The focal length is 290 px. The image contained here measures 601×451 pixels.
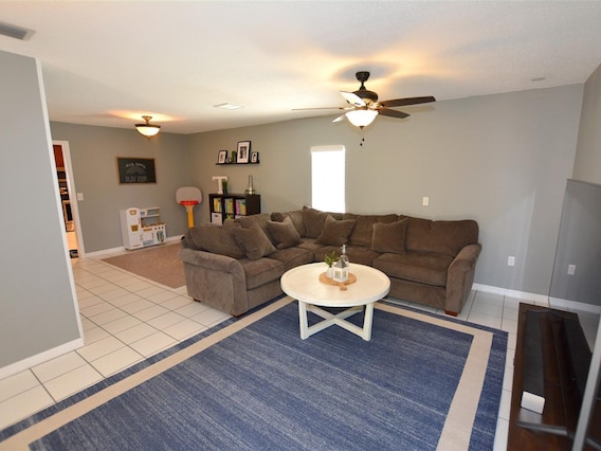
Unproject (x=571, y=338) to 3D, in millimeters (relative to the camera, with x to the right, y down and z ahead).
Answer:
(1582, 656, 1658)

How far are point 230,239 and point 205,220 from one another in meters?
4.08

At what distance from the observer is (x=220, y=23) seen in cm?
186

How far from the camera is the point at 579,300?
4.98ft

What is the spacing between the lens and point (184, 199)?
275 inches

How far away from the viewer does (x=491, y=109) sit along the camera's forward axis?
3.49 meters

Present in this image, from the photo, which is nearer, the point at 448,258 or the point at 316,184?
the point at 448,258

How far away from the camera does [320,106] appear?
162 inches

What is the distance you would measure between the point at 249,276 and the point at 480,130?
10.9 feet

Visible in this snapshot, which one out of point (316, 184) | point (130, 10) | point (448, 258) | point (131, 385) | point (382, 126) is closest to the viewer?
point (130, 10)

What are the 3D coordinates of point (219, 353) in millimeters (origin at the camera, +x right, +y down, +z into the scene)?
(-712, 1129, 2627)

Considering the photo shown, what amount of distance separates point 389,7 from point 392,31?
11.3 inches

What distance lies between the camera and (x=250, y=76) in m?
2.87

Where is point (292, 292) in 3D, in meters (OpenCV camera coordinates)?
(-0.07, 0.61, 2.68)

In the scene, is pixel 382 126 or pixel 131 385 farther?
pixel 382 126

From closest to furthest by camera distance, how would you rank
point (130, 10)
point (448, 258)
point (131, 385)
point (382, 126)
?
1. point (130, 10)
2. point (131, 385)
3. point (448, 258)
4. point (382, 126)

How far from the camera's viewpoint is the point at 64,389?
2280 millimetres

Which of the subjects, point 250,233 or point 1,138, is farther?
point 250,233

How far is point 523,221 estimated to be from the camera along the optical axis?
3467 mm

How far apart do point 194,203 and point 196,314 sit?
13.7 feet

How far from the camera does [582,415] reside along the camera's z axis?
1.16m

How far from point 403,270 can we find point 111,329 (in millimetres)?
3214

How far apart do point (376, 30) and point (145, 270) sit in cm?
477
